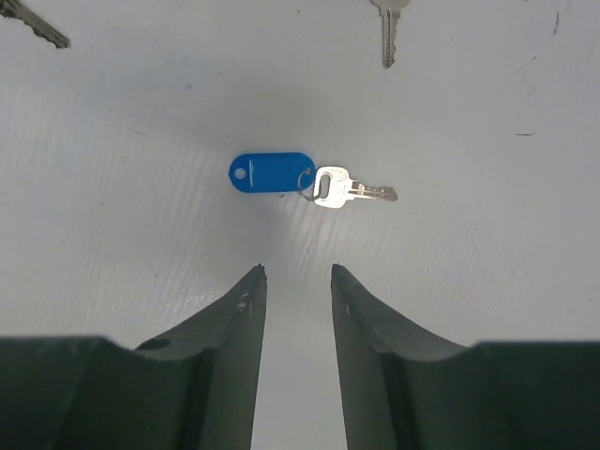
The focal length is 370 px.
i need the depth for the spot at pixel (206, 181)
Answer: 0.204 metres
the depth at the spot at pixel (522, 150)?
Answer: 0.233 metres
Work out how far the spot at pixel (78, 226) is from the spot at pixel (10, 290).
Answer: 0.050 metres
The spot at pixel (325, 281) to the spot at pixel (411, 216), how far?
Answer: 0.067 metres
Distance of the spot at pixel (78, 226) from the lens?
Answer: 0.196 metres
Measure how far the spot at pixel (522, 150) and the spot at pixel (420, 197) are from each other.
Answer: 0.075 metres
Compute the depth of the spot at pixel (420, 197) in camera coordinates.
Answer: 0.226 metres
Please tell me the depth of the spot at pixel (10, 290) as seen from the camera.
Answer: 0.196 metres
